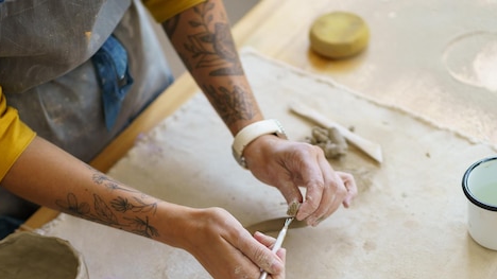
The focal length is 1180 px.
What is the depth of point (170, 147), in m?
1.408
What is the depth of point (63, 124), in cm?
137.4
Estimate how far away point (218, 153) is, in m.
1.394
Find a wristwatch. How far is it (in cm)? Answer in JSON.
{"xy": [253, 135], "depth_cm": 131.0}
